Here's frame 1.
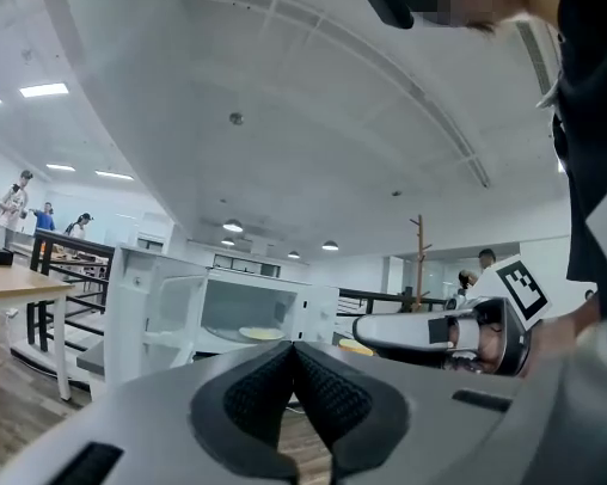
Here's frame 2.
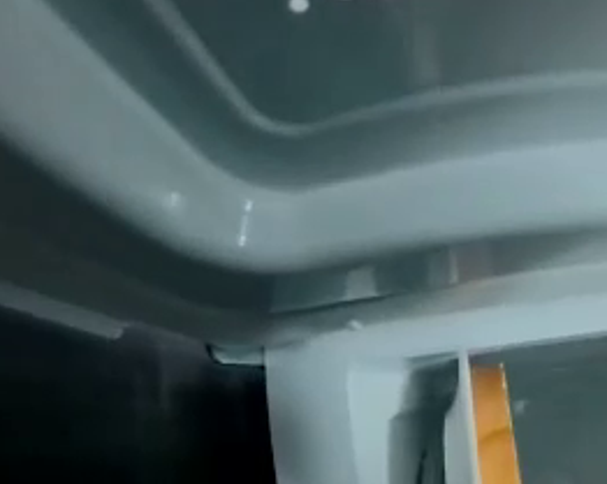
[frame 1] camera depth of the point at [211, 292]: 64.3 cm.
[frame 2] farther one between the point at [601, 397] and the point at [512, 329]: The point at [601, 397].
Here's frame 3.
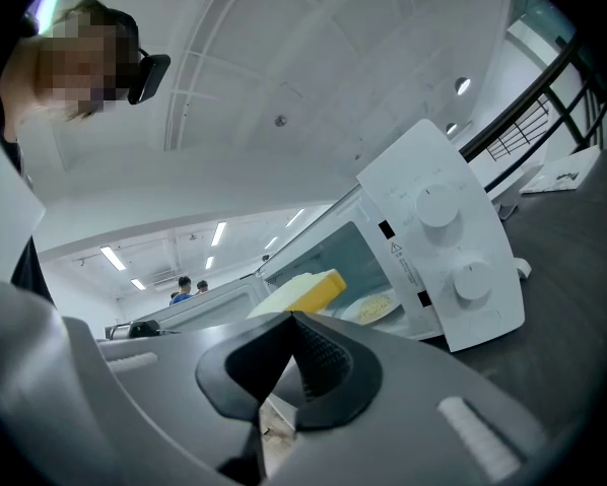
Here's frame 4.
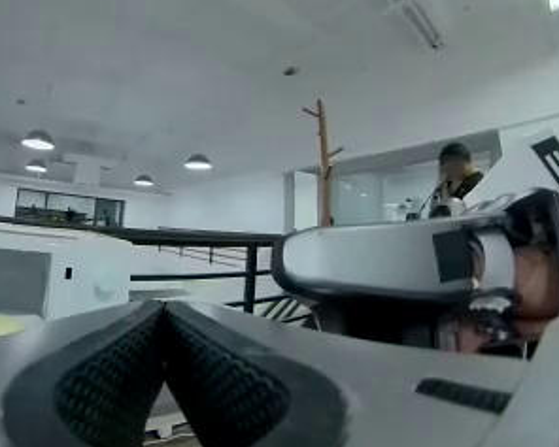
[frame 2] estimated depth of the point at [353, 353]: 10.2 cm.
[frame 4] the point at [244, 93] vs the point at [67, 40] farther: The point at [244, 93].
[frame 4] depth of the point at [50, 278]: 39.1 cm.
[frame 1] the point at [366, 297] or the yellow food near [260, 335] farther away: The point at [366, 297].
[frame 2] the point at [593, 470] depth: 18.1 cm.
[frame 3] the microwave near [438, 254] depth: 12.4 cm.
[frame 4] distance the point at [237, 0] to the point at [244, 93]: 183.6 cm.
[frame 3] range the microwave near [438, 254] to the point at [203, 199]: 227.5 cm.
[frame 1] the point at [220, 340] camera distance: 44.2 cm.
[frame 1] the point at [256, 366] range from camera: 7.1 cm.
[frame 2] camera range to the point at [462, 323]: 9.2 cm.
